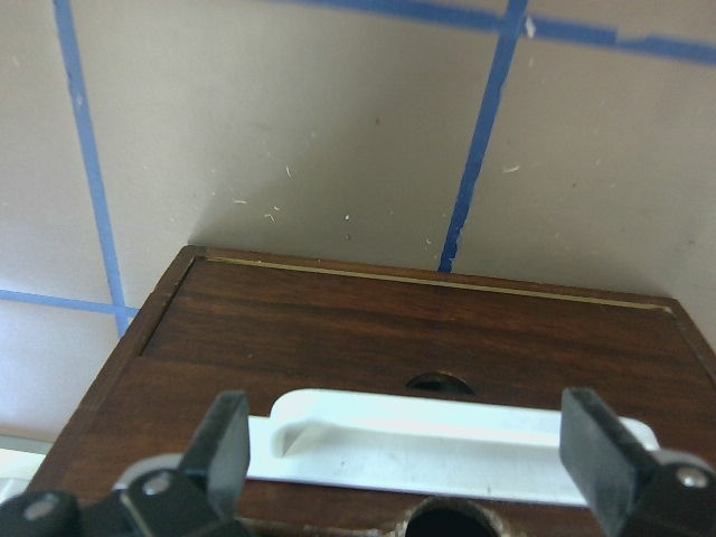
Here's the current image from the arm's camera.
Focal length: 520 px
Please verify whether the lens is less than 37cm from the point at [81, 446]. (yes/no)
Yes.

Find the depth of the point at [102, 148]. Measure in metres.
0.328m.

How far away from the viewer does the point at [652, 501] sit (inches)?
3.4in.

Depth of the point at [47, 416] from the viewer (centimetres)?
48.8cm.

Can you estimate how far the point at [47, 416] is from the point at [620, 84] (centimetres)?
53.9cm.

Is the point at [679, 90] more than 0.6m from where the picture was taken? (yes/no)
No.

